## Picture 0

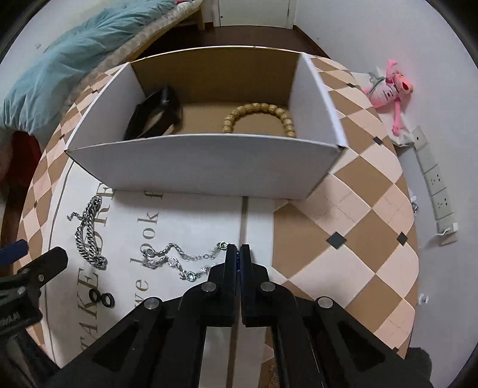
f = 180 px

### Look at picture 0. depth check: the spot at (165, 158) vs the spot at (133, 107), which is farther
spot at (133, 107)

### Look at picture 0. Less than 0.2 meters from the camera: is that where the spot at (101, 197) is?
yes

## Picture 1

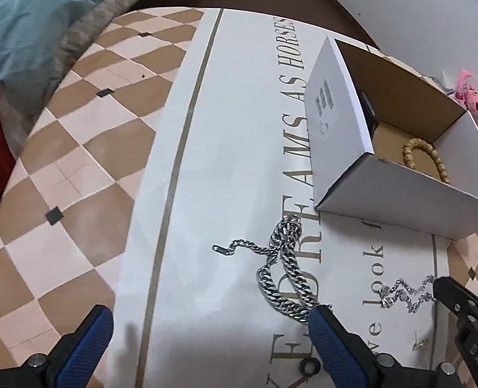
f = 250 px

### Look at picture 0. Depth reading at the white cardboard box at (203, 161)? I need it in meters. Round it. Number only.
0.10

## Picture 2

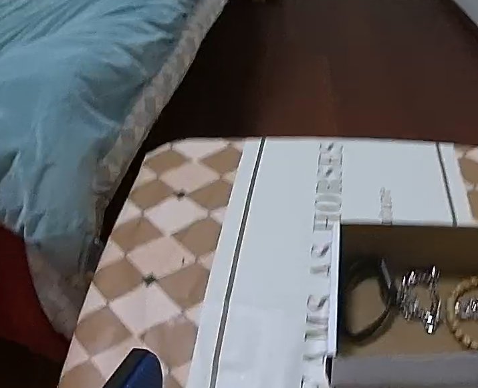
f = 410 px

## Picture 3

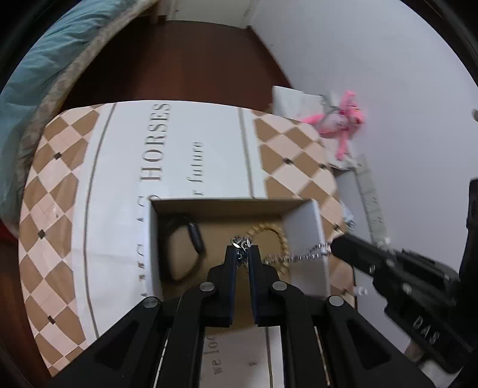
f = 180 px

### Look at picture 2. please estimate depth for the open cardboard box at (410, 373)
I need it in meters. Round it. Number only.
0.25

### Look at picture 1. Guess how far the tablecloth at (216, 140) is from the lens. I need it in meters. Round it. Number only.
0.18

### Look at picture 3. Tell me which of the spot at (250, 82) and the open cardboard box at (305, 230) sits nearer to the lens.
open cardboard box at (305, 230)

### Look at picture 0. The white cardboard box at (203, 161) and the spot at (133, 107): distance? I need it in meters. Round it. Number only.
0.13

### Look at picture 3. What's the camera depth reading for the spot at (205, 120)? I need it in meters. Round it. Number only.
0.27

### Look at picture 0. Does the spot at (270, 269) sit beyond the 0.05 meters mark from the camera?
yes

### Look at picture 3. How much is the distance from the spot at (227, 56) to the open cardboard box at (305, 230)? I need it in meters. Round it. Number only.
1.46

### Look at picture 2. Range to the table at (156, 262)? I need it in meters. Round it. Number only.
0.41

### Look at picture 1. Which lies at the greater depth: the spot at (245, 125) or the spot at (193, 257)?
spot at (245, 125)

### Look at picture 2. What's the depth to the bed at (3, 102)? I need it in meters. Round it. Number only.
0.43

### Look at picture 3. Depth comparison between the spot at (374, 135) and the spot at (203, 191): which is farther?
spot at (374, 135)

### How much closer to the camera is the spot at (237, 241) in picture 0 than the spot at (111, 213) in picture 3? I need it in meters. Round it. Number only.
0.05

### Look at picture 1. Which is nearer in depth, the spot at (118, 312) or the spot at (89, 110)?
spot at (118, 312)

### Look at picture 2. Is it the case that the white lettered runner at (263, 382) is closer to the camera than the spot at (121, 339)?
yes

